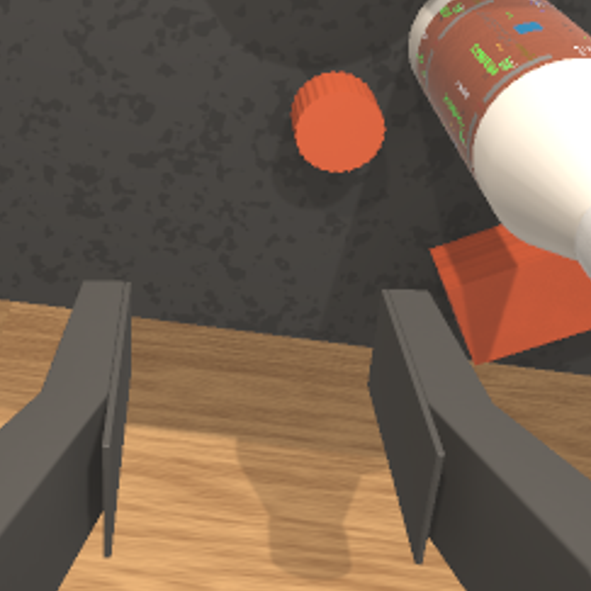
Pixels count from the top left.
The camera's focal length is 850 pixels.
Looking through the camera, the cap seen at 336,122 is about 30.8 centimeters away.
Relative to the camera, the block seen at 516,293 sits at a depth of 34.8 centimeters.
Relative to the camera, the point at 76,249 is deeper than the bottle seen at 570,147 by 14.3 centimeters.
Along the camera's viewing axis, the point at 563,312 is 35.6 centimeters out.
